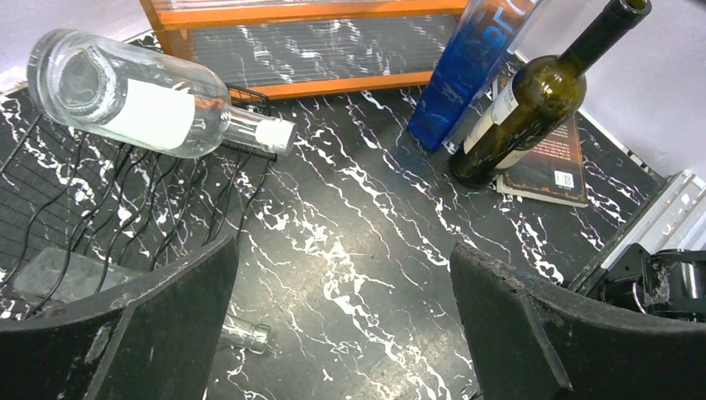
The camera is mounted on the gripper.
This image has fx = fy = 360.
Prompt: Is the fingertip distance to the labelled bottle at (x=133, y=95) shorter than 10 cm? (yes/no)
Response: no

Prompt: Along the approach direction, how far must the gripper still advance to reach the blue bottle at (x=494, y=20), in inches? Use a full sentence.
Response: Measured along the approach axis, the fingertips are short of the blue bottle at (x=494, y=20) by 11.1 in.

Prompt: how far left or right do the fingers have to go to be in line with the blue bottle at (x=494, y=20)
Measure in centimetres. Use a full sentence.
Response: Measured sideways from the fingers, the position of the blue bottle at (x=494, y=20) is 14.7 cm to the right.

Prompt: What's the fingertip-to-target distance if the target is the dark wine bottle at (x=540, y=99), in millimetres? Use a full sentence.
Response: The straight-line distance between the gripper tips and the dark wine bottle at (x=540, y=99) is 321 mm.

